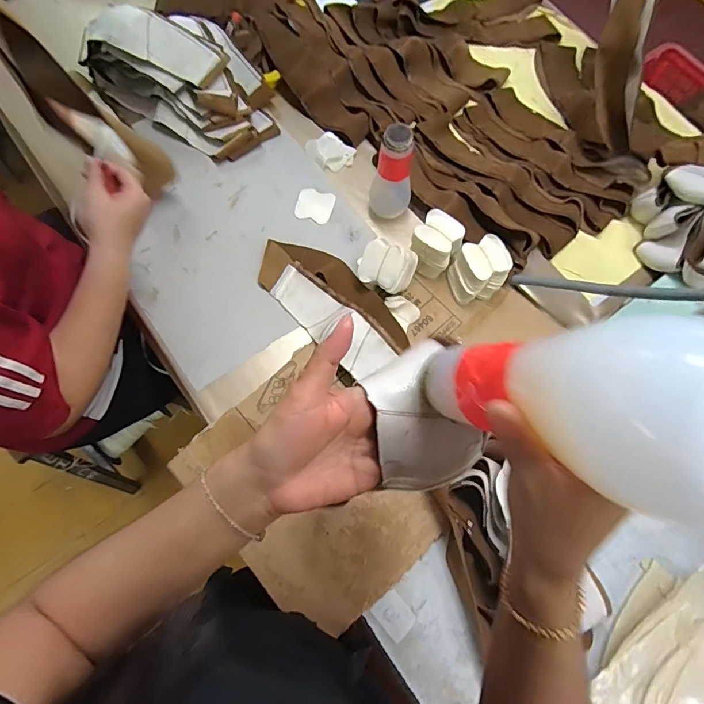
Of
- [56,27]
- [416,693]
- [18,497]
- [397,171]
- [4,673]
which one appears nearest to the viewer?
[4,673]

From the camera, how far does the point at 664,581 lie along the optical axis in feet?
1.87

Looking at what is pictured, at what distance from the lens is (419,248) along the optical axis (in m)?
0.70

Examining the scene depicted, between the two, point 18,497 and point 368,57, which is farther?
point 18,497

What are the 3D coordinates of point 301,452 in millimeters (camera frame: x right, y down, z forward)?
(-31, 62, 272)

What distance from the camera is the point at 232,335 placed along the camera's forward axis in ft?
2.49

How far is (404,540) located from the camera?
1.938 feet

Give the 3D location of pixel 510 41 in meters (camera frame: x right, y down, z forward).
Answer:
(0.328, -0.643, 0.915)

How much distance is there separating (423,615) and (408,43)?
97.8 centimetres

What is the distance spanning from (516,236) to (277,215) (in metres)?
0.41

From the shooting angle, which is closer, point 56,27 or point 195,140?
point 195,140

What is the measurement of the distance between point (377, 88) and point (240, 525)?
834mm

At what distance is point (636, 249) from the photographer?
77.2 cm

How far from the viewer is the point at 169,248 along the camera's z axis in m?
0.76

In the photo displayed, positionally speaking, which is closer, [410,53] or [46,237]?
[46,237]

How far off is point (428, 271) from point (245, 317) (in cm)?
32.4

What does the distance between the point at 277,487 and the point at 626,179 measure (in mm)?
848

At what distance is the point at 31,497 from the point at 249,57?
4.447 ft

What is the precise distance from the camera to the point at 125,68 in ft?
2.71

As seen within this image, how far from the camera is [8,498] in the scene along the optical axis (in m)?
1.32

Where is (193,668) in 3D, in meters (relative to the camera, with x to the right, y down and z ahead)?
(-0.085, 0.170, 0.237)

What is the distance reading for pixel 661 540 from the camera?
23.28 inches

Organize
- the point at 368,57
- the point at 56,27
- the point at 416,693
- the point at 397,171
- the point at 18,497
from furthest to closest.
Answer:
the point at 18,497
the point at 56,27
the point at 368,57
the point at 397,171
the point at 416,693
